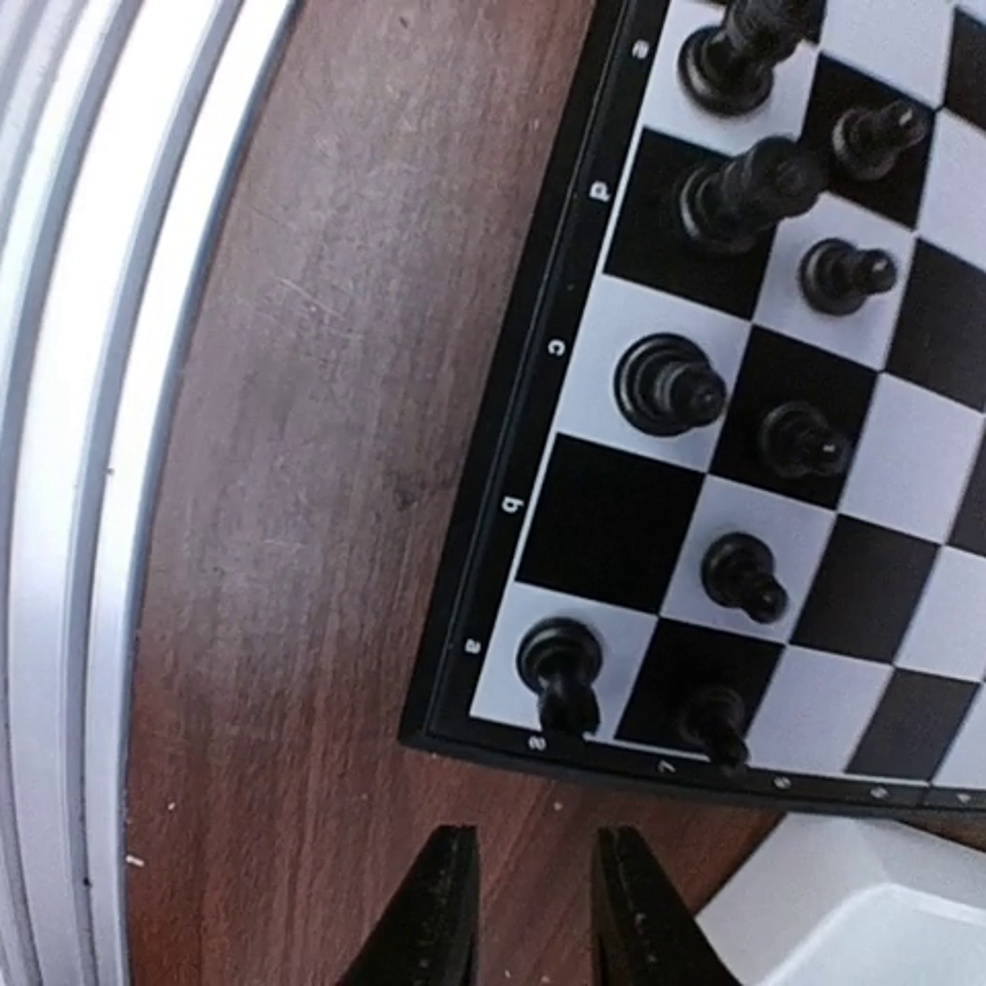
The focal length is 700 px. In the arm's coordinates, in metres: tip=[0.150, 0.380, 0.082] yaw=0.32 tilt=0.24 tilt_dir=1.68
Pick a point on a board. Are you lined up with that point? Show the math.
Board: pixel (976, 584)
Spot straight below the gripper: (521, 697)
Error right in the image ≈ 0.111 m
Error up in the image ≈ 0.019 m
Image right, in the arm's axes = (cos(yaw), sin(yaw)) = (cos(0.32), sin(0.32)) = (0.949, 0.315)
Image up, in the arm's axes = (-sin(yaw), cos(yaw)) = (-0.315, 0.949)
Move = error right * image right + error up * image up = 0.111 * (0.949, 0.315) + 0.019 * (-0.315, 0.949) = (0.099, 0.053) m
Goal = tip + move = (0.150, 0.380) + (0.099, 0.053) = (0.249, 0.433) m
Length of the move = sqrt(0.099^2 + 0.053^2) = 0.112 m
Lined up (within 0.02 m)? 0.112 >= 0.02, so no
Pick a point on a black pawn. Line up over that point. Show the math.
Black pawn: pixel (845, 276)
Spot straight below the gripper: (521, 697)
Error right in the image ≈ 0.062 m
Error up in the image ≈ 0.087 m
Image right, in the arm's axes = (cos(yaw), sin(yaw)) = (cos(0.32), sin(0.32)) = (0.949, 0.315)
Image up, in the arm's axes = (-sin(yaw), cos(yaw)) = (-0.315, 0.949)
Move = error right * image right + error up * image up = 0.062 * (0.949, 0.315) + 0.087 * (-0.315, 0.949) = (0.031, 0.102) m
Goal = tip + move = (0.150, 0.380) + (0.031, 0.102) = (0.181, 0.482) m
Length of the move = sqrt(0.031^2 + 0.102^2) = 0.107 m
Already lined up (within 0.02 m)? 0.107 >= 0.02, so no
